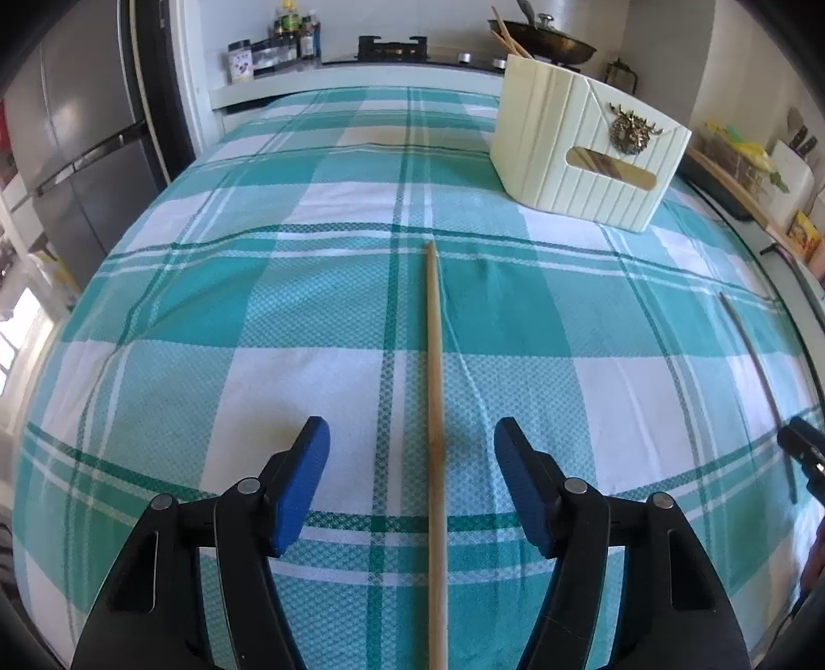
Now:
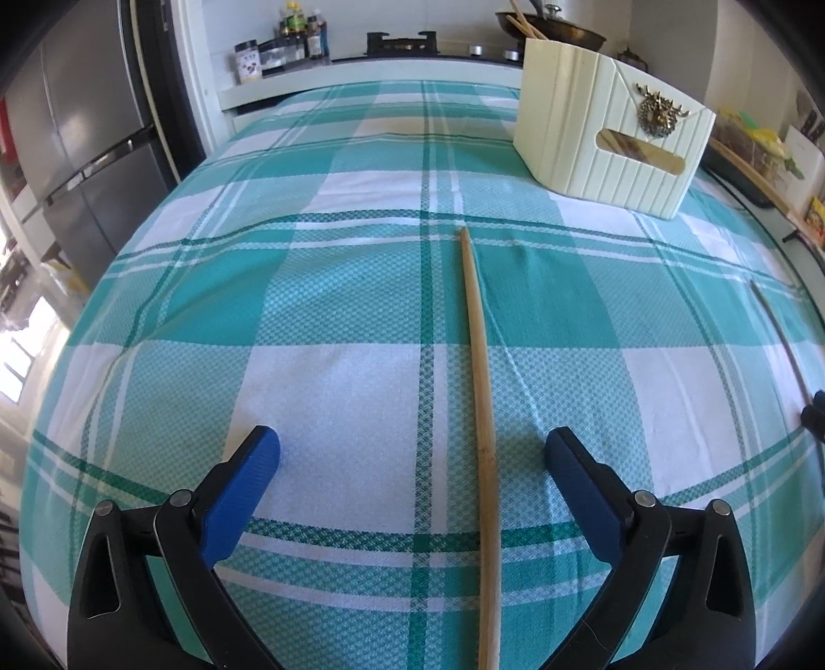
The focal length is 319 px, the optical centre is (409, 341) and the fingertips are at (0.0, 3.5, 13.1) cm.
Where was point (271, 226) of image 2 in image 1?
[255, 235]
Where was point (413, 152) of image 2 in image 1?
[392, 164]
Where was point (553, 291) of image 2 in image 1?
[510, 302]
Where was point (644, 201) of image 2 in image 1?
[614, 215]
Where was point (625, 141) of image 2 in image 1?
[598, 157]
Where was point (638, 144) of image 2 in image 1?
[610, 160]
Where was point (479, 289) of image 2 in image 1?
[440, 300]
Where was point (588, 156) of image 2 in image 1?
[558, 172]
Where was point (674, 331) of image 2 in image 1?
[629, 341]
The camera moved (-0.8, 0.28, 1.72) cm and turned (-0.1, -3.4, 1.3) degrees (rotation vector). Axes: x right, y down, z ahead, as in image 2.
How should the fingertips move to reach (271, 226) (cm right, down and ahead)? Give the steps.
Match in image 1: (255, 235)
Lens distortion: large, but it has little effect on this depth
Corrected for the turn = (255, 235) rotated by (0.1, 3.4, -1.3) degrees = (275, 240)
Disparity in y = 240 − 226 = 14 px
Pixels from centre = 240 − 341 = -101 px
Depth = (focal length × move down − pixels from centre × move ahead) / disparity = (319 × 0.28 − (-101) × 1.72) / 14 = (89.32 − (-173.72)) / 14 = 263.04 / 14 = 18.8 cm
Right of the camera ≈ -9.1 cm
Down from the camera ≈ -7.6 cm
From the fingertips = (right, down, depth) − fingertips = (-9.1, -7.6, 18.8) − (0.0, 3.5, 13.1) = (-9.1, -11.1, 5.7) cm
Between the fingers? no
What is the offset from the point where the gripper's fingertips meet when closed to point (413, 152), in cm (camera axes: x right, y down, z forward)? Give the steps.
Match in image 1: (392, 164)
Lens distortion: too large to triangulate
Depth ≈ 25.4 cm
Right of the camera ≈ 0.4 cm
Down from the camera ≈ -17.2 cm
From the fingertips = (right, down, depth) − fingertips = (0.4, -17.2, 25.4) − (0.0, 3.5, 13.1) = (0.4, -20.7, 12.3) cm
Between the fingers? no
